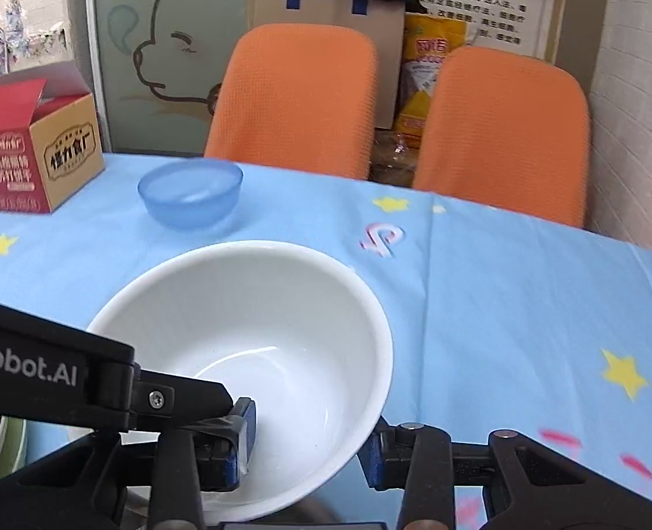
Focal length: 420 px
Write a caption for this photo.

Black robot grippers hold a large white bowl over a table with a light blue cloth.

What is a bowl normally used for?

A bowl is normally used for holding or serving food.

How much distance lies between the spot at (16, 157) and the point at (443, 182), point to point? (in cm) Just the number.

75.6

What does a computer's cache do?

It keeps frequently used data close at hand so it can be accessed faster.

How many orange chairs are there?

There are two orange chairs.

